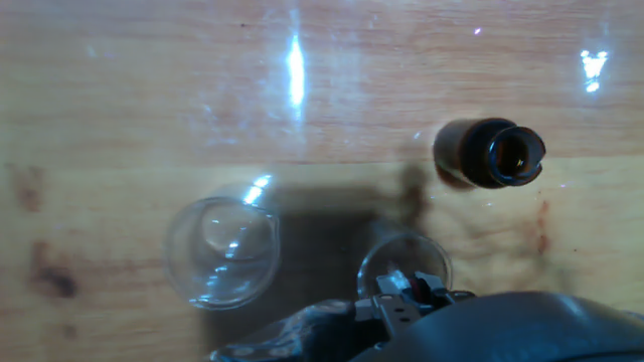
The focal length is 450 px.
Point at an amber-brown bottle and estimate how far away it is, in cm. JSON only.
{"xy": [488, 150], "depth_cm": 32.3}
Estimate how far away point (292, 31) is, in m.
0.399
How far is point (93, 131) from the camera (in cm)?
39.4
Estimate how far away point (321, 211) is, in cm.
41.8
